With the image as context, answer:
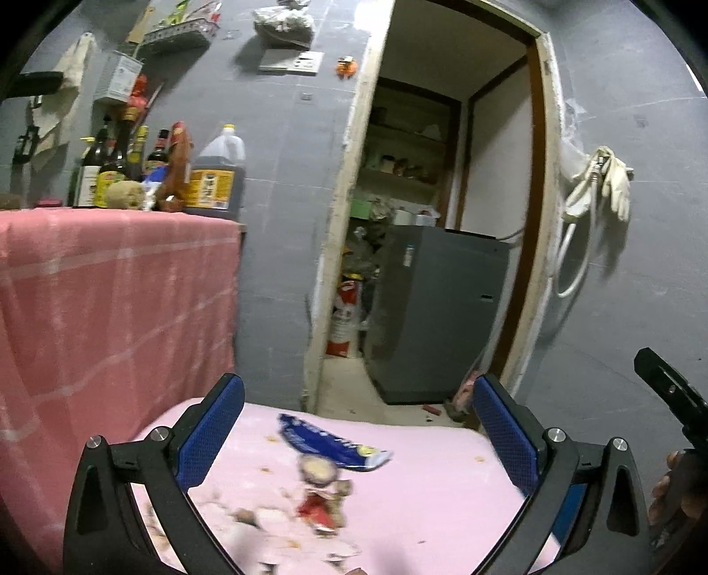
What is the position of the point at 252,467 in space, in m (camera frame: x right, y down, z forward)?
(-0.111, 0.181, 0.234)

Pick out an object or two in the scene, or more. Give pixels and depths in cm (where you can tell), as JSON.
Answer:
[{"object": "pink-covered table", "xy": [443, 487], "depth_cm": 24.7}, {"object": "grey cabinet", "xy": [438, 310], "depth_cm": 115.1}, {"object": "blue wrapper", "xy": [329, 442], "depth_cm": 29.9}, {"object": "hose", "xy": [593, 190]}, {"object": "open doorway", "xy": [425, 266], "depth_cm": 109.4}, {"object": "red wrapper", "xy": [316, 504], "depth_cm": 19.6}]

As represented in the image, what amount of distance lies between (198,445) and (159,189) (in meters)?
0.62

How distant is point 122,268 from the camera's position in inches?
7.73

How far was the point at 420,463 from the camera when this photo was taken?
28.9cm

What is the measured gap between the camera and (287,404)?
30.40 inches

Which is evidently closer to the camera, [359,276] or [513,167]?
[513,167]

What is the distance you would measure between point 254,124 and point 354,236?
114.6cm

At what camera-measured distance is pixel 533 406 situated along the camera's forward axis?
2.721 ft

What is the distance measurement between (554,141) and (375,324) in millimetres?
1267

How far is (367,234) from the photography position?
167.0 centimetres

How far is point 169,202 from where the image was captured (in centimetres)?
46.2

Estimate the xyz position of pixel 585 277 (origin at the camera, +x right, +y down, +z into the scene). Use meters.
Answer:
(0.790, -0.073, 0.686)

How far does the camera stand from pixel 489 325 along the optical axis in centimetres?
121.8

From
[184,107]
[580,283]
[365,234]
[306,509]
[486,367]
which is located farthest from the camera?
[365,234]

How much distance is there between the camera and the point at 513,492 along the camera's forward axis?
22.8 cm

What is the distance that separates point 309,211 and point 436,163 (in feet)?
5.41

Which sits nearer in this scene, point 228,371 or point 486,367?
point 228,371
